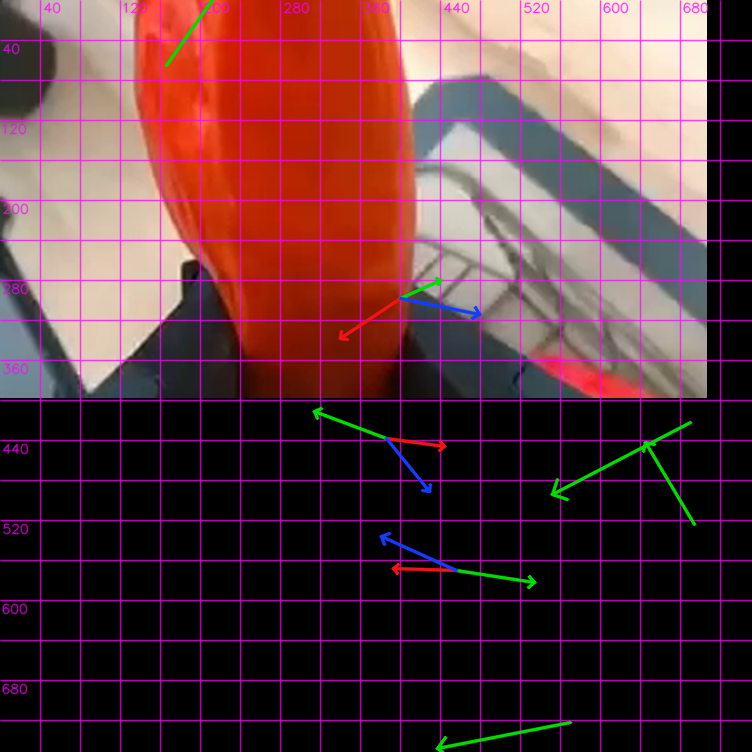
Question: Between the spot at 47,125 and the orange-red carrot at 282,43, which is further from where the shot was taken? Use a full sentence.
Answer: Between the orange-red carrot at 282,43 and the spot at 47,125, the greater distance from the camera belongs to the spot at 47,125.

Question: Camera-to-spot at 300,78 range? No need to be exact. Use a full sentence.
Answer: The camera sees the spot at 300,78 at a depth of 7 cm.

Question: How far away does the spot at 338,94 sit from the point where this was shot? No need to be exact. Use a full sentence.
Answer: Relative to the camera, the spot at 338,94 sits at a depth of 7 cm.

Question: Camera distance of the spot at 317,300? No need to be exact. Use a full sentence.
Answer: Along the camera's viewing axis, the spot at 317,300 is 8 cm out.

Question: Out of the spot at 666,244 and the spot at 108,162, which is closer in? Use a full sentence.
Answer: Looking at the spot at 666,244 and the spot at 108,162, the camera sits closer to the spot at 666,244.

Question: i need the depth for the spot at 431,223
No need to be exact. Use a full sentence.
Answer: Seen from the camera, the spot at 431,223 lies at a depth of 41 cm.

